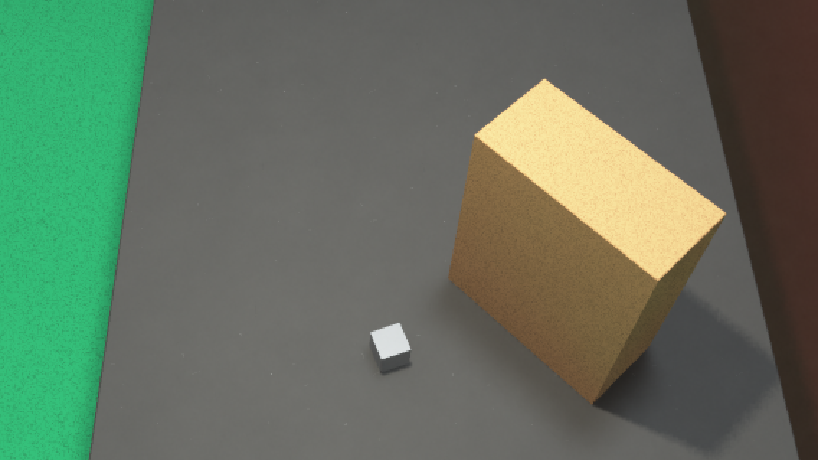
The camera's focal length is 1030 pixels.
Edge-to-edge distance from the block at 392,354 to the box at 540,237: 8.3 centimeters
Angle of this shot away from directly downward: 32°
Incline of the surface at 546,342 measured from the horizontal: 90°
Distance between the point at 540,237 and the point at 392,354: 19.5 centimeters
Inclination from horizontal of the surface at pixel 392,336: 0°
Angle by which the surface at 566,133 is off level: 0°
